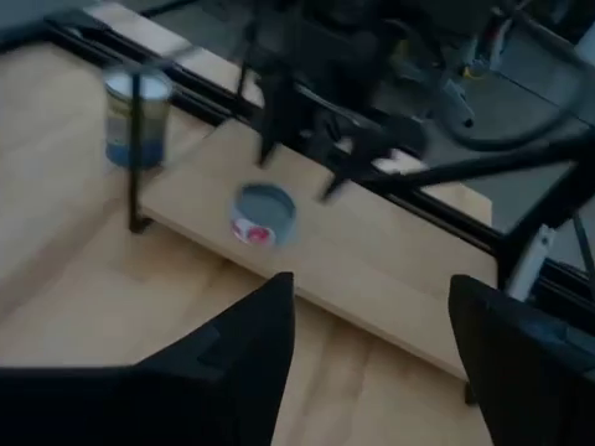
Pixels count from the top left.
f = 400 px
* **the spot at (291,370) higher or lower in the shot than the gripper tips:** lower
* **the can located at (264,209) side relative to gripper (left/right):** left
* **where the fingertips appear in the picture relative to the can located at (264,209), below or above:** below
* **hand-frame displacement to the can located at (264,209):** left 88 mm, down 63 mm, forward 278 mm
